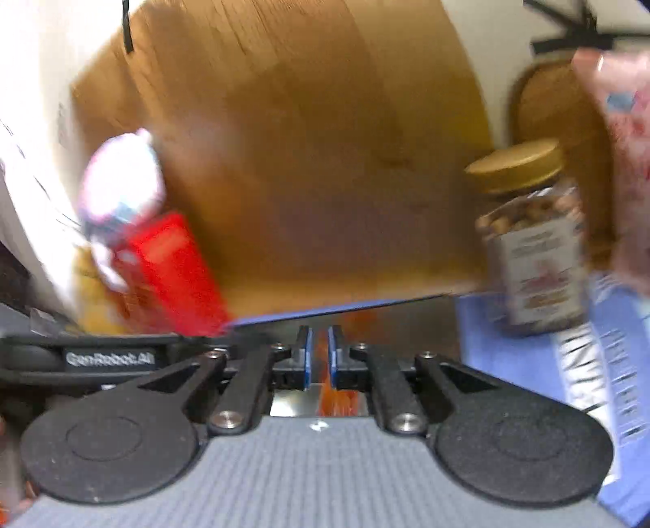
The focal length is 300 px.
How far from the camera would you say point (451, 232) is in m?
0.312

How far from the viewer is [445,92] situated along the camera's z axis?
233mm

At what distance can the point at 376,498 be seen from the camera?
0.121 ft

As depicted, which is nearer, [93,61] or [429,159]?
[429,159]

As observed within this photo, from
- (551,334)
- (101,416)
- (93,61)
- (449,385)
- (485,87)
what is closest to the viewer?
(101,416)

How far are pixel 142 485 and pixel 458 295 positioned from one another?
354 millimetres

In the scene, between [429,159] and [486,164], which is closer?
[486,164]

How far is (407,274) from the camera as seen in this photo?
1.189 feet

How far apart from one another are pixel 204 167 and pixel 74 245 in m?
0.557

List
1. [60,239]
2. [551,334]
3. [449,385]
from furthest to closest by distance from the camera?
1. [60,239]
2. [551,334]
3. [449,385]

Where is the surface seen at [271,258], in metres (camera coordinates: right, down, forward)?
(-0.063, -0.002, 0.432)

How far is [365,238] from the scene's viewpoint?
36.1 centimetres

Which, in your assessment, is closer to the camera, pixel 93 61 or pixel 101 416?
pixel 101 416

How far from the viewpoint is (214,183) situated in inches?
15.74

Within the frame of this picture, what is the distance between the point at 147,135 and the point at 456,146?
0.404m

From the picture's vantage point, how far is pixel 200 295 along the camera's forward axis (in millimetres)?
429

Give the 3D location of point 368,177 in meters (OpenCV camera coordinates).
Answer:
(0.056, -0.089, 0.315)

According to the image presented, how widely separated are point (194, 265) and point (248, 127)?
0.215 m

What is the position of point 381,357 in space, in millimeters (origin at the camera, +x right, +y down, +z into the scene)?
(21, 31, 91)

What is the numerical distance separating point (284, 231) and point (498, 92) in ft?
1.007

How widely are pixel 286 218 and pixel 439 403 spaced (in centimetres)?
34.0

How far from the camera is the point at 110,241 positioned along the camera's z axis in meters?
0.348

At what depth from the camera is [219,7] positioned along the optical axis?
25.2cm
